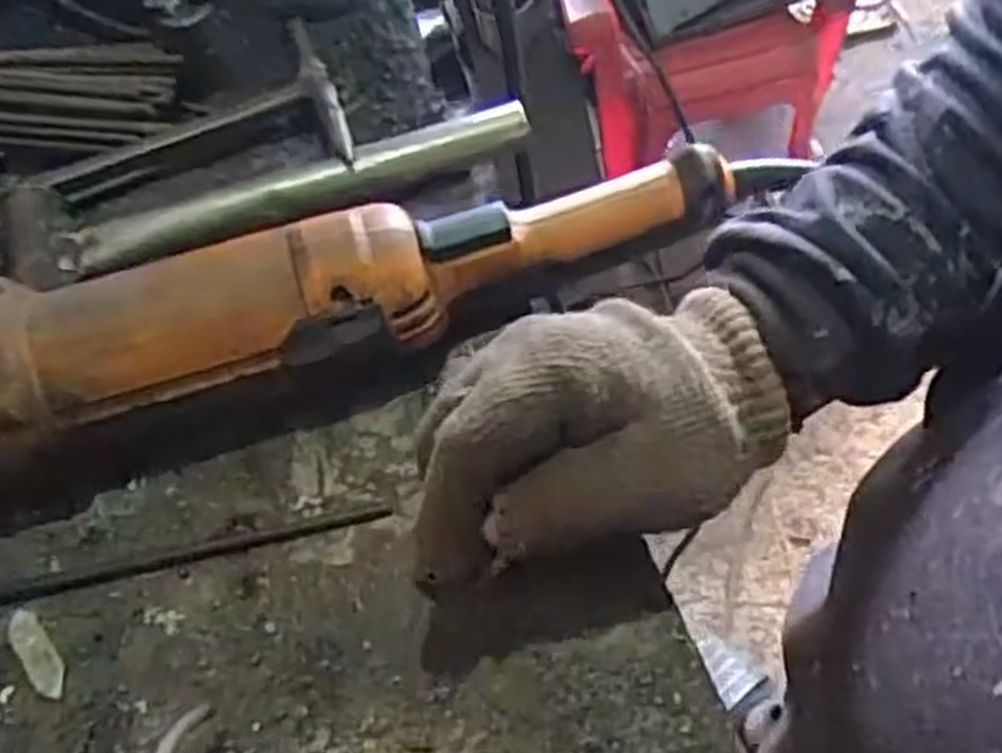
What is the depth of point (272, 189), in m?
0.435
